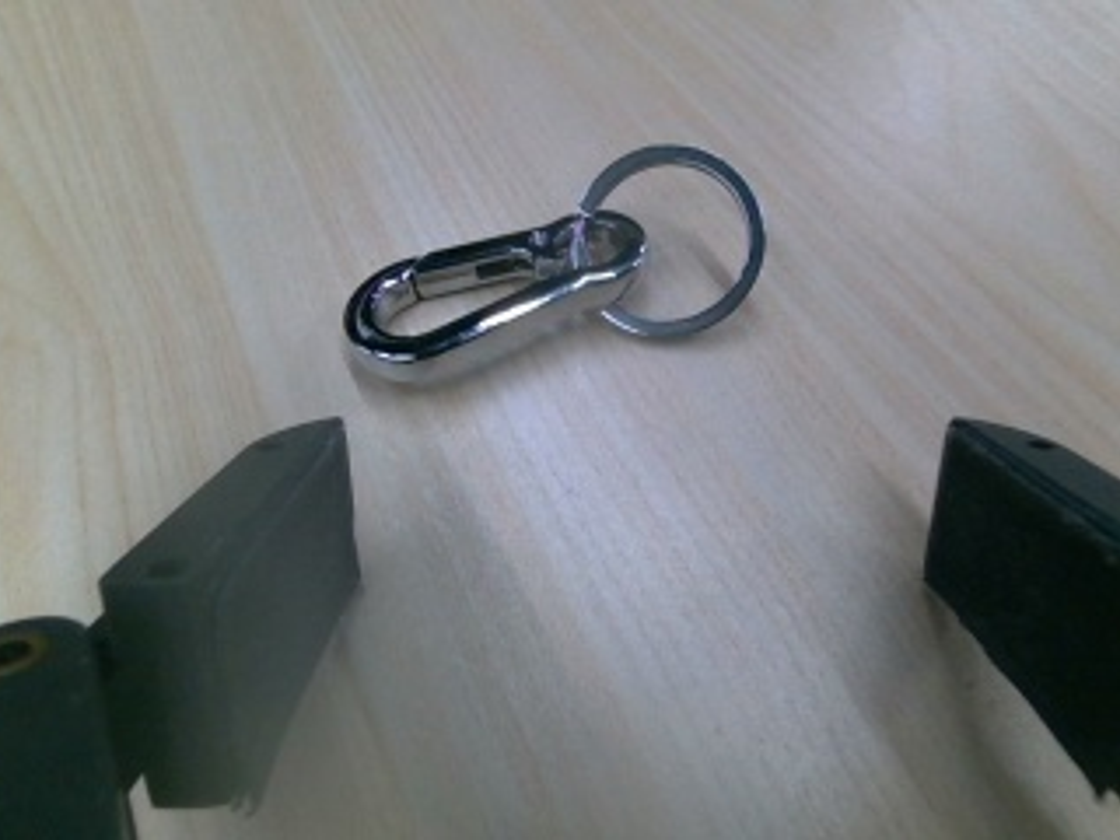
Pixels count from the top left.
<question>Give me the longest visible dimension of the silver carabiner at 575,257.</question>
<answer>about 46 mm</answer>
